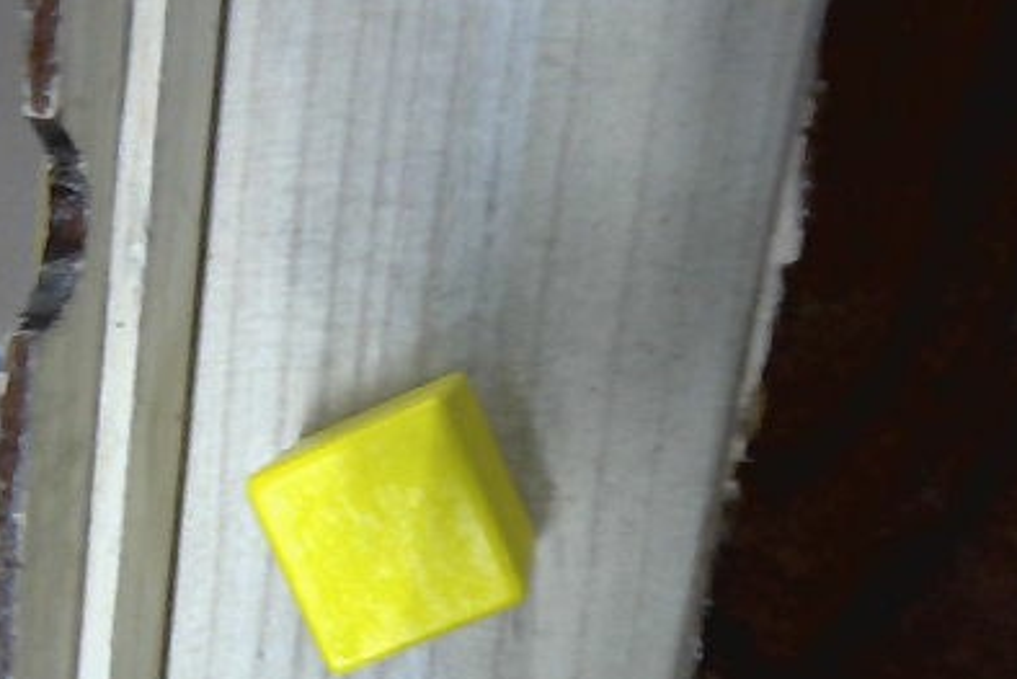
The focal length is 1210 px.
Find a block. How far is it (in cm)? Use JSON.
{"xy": [396, 520], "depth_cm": 26.0}
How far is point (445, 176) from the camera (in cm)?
29.3
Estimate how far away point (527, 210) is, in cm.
29.3
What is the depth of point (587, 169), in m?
0.290
